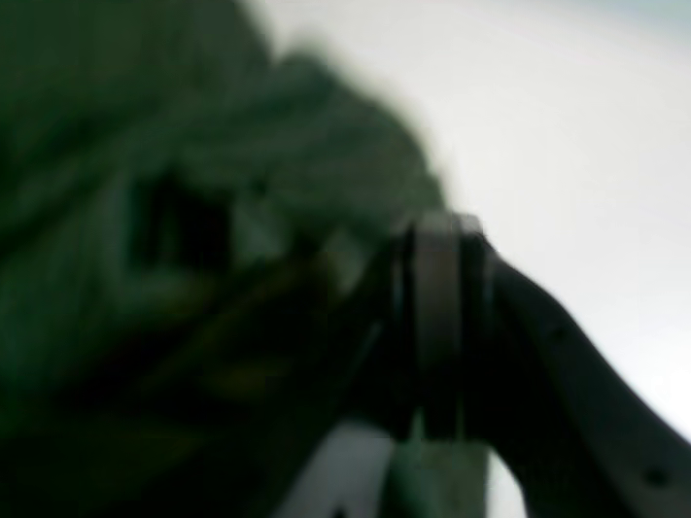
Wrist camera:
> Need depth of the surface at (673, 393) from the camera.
about 14.1 centimeters
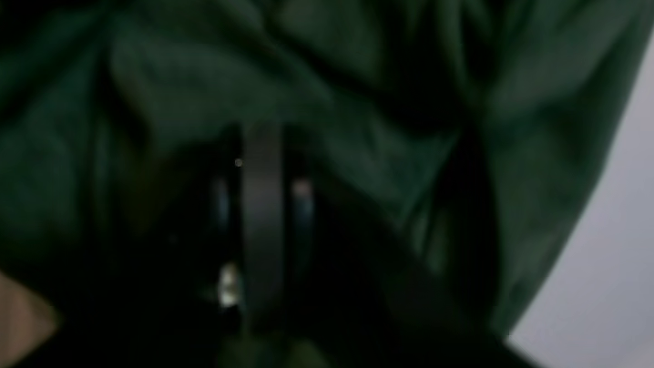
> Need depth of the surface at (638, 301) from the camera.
about 14.4 centimeters
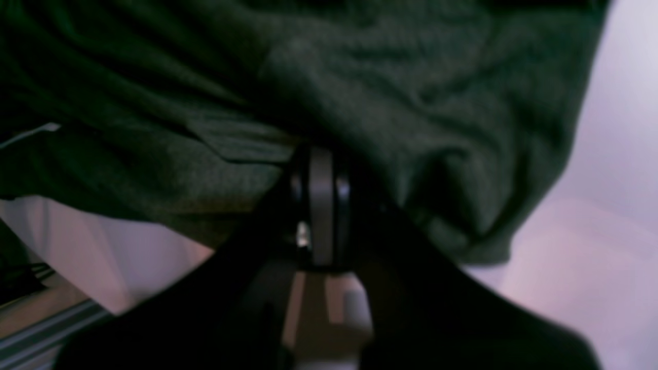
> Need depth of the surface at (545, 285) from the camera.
about 9.7 centimeters
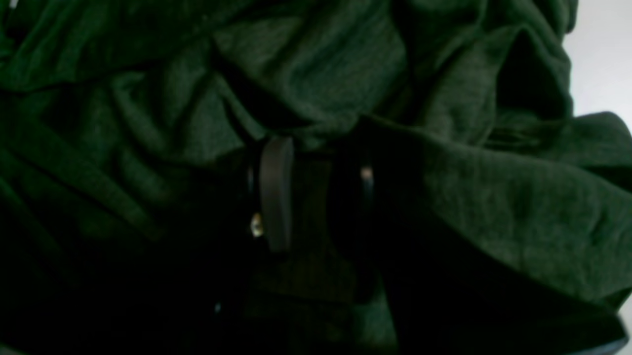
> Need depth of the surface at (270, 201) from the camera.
about 8.5 centimeters
